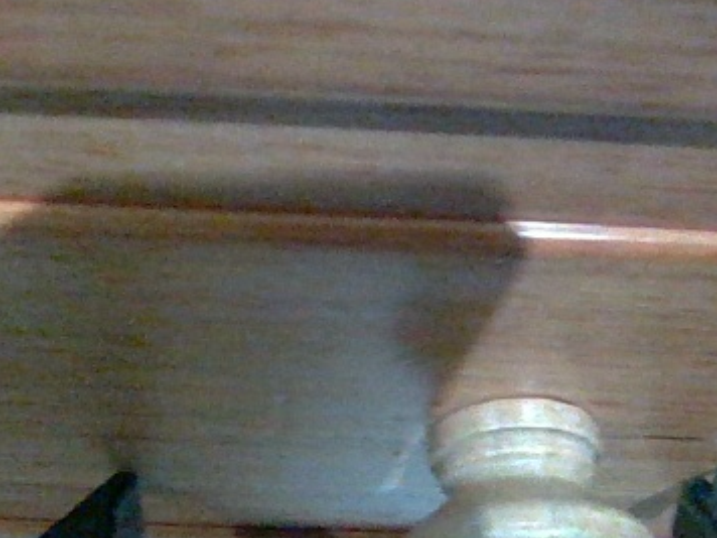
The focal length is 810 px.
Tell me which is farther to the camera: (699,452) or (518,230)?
(699,452)

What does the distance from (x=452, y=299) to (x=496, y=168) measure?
0.51 inches

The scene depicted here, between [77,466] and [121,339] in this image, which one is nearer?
[121,339]

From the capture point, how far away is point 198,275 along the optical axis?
6.4 centimetres

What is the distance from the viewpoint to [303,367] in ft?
0.244

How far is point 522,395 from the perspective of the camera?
0.079 metres

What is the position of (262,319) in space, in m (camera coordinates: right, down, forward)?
(-0.008, 0.004, 0.068)

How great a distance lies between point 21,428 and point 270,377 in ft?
0.101

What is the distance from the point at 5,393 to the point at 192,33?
45 millimetres

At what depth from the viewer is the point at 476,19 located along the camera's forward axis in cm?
5.3

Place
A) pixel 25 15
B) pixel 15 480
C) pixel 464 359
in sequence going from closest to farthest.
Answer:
pixel 25 15 → pixel 464 359 → pixel 15 480

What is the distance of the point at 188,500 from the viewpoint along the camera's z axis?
100 mm

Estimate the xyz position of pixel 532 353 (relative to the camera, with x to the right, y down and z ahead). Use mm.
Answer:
(16, 8, 73)

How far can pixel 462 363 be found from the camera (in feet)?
0.243

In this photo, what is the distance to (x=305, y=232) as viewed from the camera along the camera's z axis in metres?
0.061

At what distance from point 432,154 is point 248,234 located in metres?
0.015

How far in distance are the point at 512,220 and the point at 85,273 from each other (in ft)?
0.111

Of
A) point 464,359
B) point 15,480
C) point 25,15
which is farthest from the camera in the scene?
point 15,480

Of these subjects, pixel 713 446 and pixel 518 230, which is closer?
pixel 518 230

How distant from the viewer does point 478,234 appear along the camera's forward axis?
0.062 meters

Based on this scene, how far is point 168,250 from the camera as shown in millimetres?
62

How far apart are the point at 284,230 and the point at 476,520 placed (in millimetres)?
33

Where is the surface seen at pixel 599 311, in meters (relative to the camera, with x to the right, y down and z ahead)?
(0.020, 0.004, 0.069)
